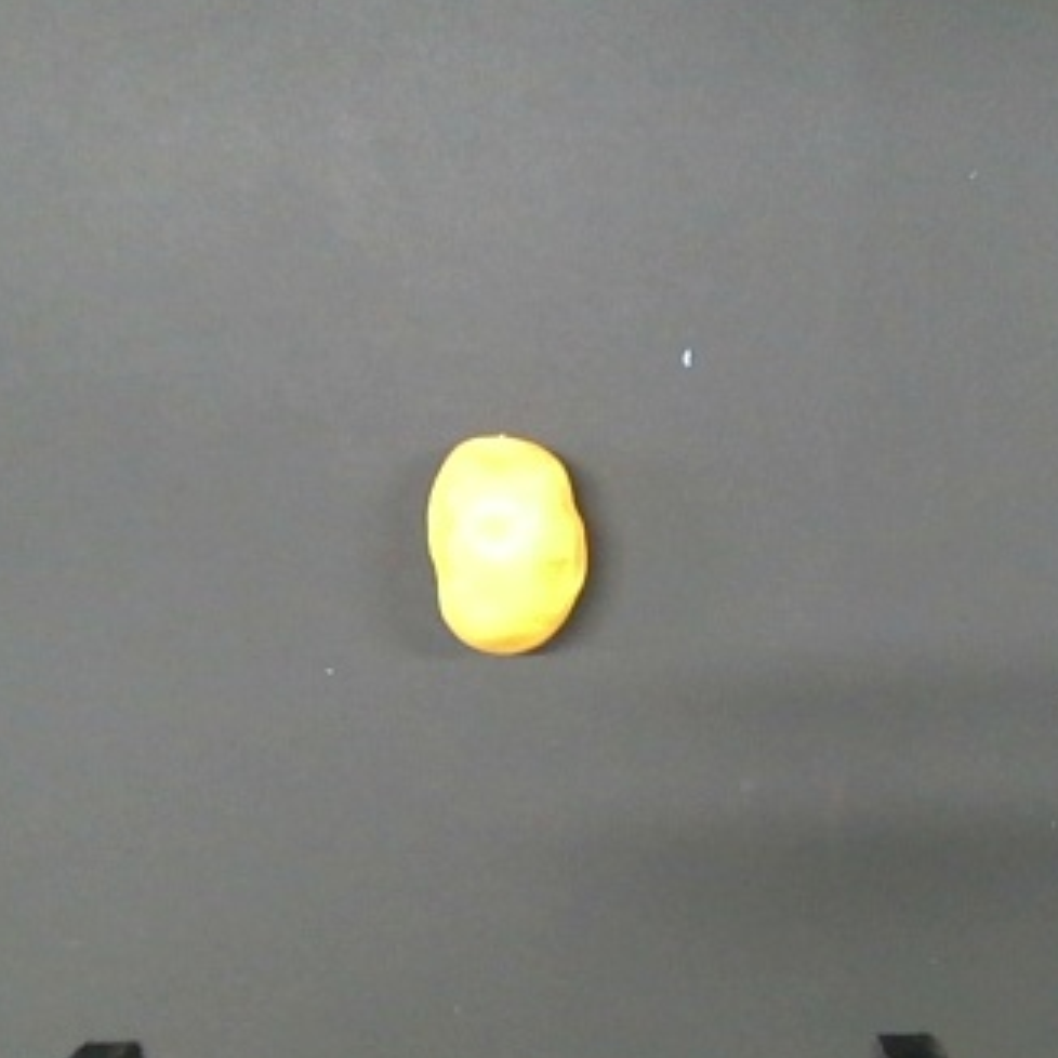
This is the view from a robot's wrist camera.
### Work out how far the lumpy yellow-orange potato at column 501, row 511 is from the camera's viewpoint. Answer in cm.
52cm

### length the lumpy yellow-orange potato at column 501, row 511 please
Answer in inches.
4in

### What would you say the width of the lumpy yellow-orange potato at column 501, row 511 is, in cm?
7cm

